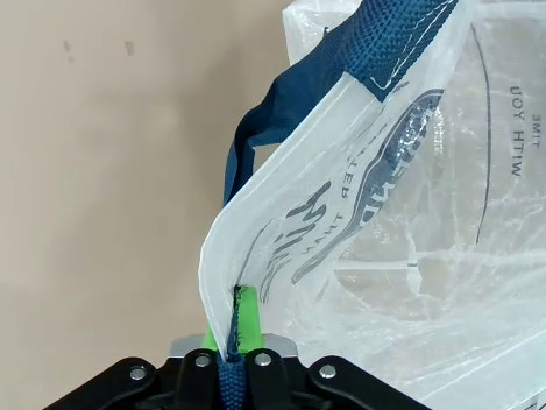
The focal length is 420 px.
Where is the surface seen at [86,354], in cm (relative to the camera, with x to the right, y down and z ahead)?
(-18.4, 15.3, 37.9)

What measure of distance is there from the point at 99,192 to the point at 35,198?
0.06 metres

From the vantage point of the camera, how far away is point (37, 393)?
381 mm

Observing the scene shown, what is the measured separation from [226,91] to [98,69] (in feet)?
0.37

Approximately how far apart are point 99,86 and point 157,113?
0.185 feet

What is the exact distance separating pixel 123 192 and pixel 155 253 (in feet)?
0.20

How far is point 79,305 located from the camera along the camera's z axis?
0.37 metres

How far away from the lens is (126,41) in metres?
0.32

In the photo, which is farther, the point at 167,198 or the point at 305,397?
the point at 167,198

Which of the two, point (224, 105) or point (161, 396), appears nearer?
point (161, 396)

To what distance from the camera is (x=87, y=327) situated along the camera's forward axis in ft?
1.22

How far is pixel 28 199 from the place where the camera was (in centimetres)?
33.7

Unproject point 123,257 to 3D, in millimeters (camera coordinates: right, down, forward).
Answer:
(-134, 49, 364)

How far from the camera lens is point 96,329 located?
14.74 inches

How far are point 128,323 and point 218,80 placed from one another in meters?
0.24

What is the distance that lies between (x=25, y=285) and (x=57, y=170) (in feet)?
0.40

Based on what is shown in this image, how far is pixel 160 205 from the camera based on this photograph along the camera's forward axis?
0.36 meters

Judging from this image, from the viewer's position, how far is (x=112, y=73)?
1.076 feet

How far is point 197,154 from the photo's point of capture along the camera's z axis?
1.170 feet

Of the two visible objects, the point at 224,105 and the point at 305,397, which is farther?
the point at 224,105

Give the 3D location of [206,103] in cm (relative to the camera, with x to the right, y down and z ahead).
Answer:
(-5.6, -8.7, 34.8)
